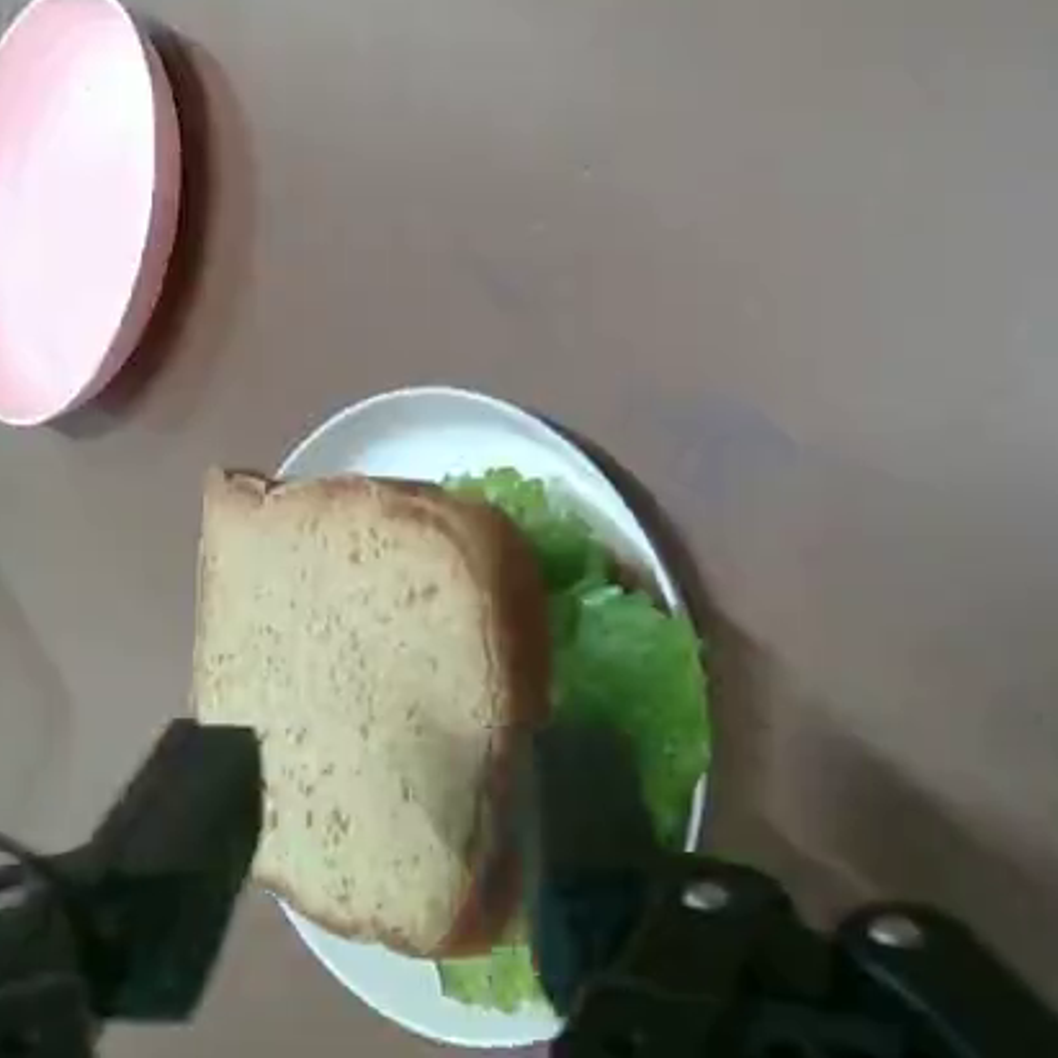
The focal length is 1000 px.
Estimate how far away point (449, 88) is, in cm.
32.1
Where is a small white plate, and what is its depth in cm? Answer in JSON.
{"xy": [408, 433], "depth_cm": 30.7}
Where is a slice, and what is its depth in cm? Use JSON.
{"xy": [374, 608], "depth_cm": 23.4}
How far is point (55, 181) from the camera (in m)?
0.482
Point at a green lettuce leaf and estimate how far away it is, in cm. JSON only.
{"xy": [624, 657], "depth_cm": 22.6}
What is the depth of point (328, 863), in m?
0.235
